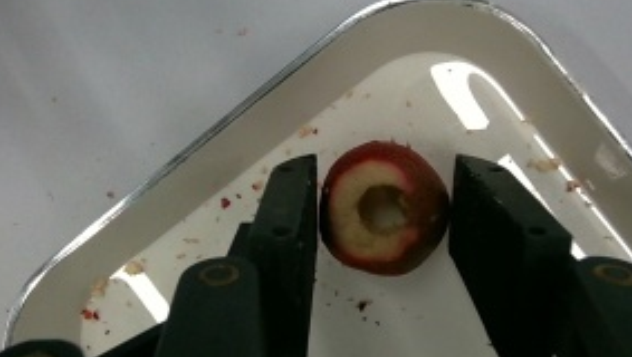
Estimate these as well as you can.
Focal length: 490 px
Which lies at the greater depth: the spot at pixel 391,70 or the spot at pixel 255,242?
A: the spot at pixel 391,70
B: the spot at pixel 255,242
A: the spot at pixel 391,70
Which lies at the greater depth: the white tray @ 240,121 or the spot at pixel 18,114?
A: the spot at pixel 18,114
B: the white tray @ 240,121
A: the spot at pixel 18,114
Which lies at the greater depth: the spot at pixel 548,1 or the spot at pixel 530,239?
A: the spot at pixel 548,1
B: the spot at pixel 530,239
A: the spot at pixel 548,1
Report the depth value at the spot at pixel 581,168.
A: 3.8 centimetres
B: 10.6 centimetres
C: 17.7 centimetres
D: 6.4 centimetres
B: 10.6 centimetres
What's the distance to the spot at pixel 490,63 from the camera position?
A: 34.6 centimetres
B: 19.5 centimetres
C: 11.0 centimetres
C: 11.0 centimetres
Determine the distance from the white tray @ 240,121 to the spot at pixel 255,242.
A: 4.7 centimetres
B: 2.3 centimetres
C: 6.8 centimetres
D: 3.3 centimetres
A: 4.7 centimetres
